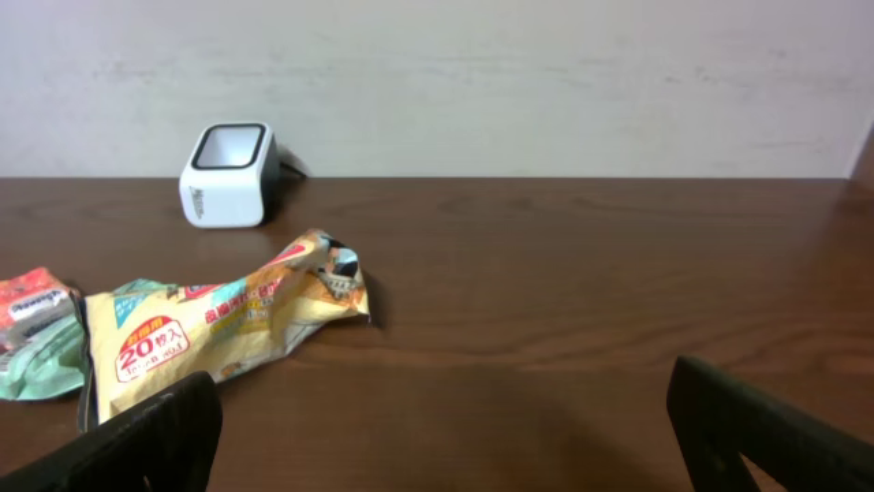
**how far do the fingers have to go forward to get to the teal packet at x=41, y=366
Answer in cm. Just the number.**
15.1

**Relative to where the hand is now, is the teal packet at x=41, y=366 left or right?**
left

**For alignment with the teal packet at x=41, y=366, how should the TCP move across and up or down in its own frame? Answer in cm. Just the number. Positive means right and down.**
-25.3, 11.8

